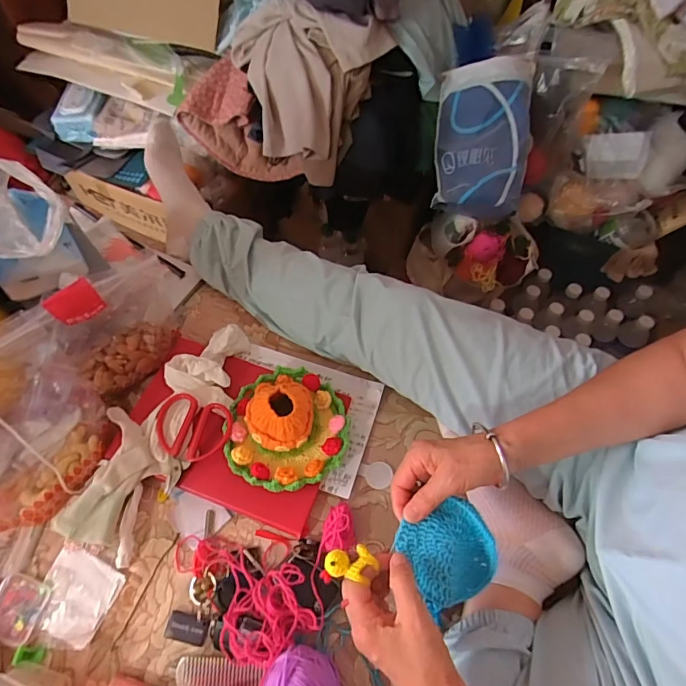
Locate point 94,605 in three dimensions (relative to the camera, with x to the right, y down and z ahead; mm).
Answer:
(-257, 272, 461)

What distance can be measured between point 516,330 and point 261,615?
16.36 inches

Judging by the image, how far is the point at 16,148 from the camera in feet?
4.34

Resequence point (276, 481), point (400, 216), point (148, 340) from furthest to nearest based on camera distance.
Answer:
point (400, 216) > point (148, 340) > point (276, 481)

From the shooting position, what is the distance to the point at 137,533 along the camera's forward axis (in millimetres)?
504

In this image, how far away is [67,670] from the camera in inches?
17.23

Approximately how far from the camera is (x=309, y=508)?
1.654ft

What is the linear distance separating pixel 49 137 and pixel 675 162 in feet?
4.92

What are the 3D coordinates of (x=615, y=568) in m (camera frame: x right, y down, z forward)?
(0.227, 0.189, 0.372)

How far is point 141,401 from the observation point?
57.3cm

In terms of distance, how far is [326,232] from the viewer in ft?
3.82

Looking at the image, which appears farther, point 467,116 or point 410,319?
point 467,116

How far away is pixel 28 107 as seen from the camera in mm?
1446

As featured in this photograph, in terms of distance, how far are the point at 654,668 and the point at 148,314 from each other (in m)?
0.63

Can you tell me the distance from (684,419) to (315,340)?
40.2 centimetres

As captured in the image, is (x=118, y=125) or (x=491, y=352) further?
(x=118, y=125)

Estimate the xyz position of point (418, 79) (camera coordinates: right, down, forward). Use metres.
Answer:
(0.149, -0.522, 0.883)

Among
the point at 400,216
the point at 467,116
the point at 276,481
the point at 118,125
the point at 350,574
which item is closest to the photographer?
the point at 350,574

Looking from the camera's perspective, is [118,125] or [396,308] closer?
[396,308]

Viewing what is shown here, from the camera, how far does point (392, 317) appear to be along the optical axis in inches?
20.94

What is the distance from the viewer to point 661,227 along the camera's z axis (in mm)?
1010

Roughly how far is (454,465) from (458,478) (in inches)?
0.43

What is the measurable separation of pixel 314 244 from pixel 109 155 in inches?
23.97
